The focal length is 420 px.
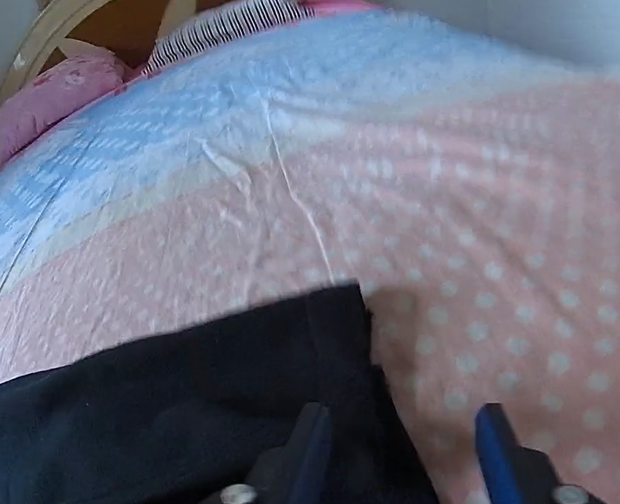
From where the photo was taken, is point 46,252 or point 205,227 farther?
point 46,252

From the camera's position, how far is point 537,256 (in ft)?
0.749

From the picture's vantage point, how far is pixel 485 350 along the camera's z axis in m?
0.194

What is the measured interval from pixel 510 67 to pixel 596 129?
230mm

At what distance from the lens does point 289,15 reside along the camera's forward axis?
1.292 metres

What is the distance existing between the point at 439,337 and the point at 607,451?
10.3cm

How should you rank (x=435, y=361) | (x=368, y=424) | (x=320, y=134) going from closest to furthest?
(x=368, y=424)
(x=435, y=361)
(x=320, y=134)

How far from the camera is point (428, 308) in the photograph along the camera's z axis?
22.2 cm

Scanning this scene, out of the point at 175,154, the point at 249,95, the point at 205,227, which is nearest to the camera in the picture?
the point at 205,227

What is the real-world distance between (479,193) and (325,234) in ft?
0.374

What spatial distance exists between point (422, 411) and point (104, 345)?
0.776 ft

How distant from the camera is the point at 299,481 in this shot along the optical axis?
7.8 centimetres

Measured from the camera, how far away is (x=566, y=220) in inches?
9.59

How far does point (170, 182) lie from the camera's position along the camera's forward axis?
18.76 inches

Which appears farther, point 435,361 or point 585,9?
point 585,9

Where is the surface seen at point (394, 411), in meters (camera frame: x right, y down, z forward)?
(0.036, 0.070, 0.176)

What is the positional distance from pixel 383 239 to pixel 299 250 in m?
0.061

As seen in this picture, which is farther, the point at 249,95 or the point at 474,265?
the point at 249,95

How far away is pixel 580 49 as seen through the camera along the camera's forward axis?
1109mm

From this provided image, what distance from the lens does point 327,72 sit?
0.652 meters

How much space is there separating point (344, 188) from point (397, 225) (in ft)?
0.253

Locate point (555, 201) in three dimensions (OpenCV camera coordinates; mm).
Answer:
(170, -40, 260)

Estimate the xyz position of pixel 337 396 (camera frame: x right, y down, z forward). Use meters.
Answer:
(0.011, 0.063, 0.178)
